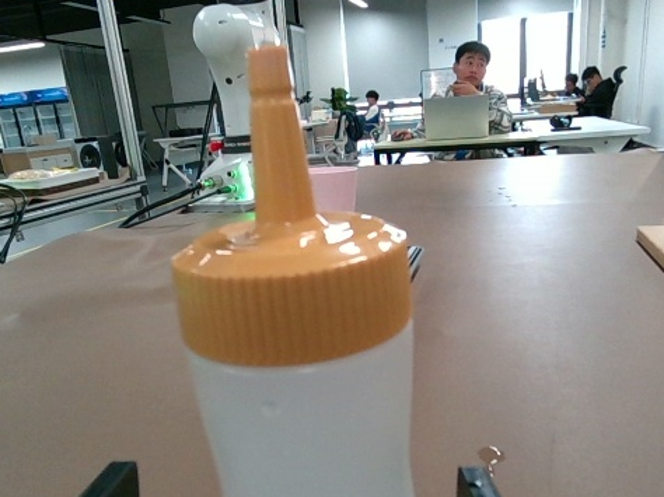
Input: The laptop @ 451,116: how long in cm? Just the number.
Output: 31.0
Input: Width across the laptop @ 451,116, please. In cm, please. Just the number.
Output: 19.7
